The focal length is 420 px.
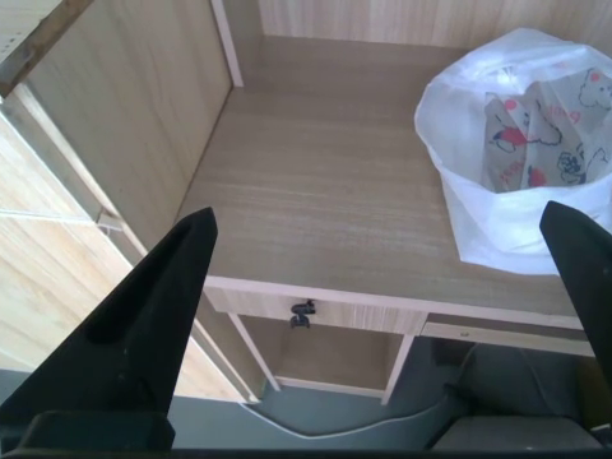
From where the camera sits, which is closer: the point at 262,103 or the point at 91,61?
the point at 91,61

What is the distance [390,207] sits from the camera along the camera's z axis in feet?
1.613

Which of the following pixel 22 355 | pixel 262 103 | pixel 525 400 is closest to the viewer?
pixel 262 103

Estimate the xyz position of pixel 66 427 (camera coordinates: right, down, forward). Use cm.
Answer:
(-3.7, 3.1, 6.7)

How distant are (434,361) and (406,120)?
695mm

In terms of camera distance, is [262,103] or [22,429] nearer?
[22,429]

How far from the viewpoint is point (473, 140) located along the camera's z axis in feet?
1.704

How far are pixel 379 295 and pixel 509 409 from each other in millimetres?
756

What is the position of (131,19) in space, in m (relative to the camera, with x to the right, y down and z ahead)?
(-0.150, -0.182, 0.381)

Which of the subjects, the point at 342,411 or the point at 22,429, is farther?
the point at 342,411

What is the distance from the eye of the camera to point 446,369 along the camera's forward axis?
1.024 m

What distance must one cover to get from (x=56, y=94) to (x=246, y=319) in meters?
0.455

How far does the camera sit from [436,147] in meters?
0.469

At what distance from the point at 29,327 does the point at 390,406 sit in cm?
75.0

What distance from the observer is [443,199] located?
19.43 inches

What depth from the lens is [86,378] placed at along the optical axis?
77 millimetres

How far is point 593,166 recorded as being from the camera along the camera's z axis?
0.433 meters

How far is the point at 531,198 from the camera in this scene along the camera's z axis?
0.361 m

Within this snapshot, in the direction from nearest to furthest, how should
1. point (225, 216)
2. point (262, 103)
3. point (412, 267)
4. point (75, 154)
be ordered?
1. point (75, 154)
2. point (412, 267)
3. point (225, 216)
4. point (262, 103)

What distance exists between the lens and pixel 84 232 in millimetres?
390

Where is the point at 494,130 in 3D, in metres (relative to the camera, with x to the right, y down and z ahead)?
(0.250, -0.131, 0.546)

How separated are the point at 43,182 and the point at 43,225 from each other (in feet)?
0.234

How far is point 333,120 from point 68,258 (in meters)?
0.357
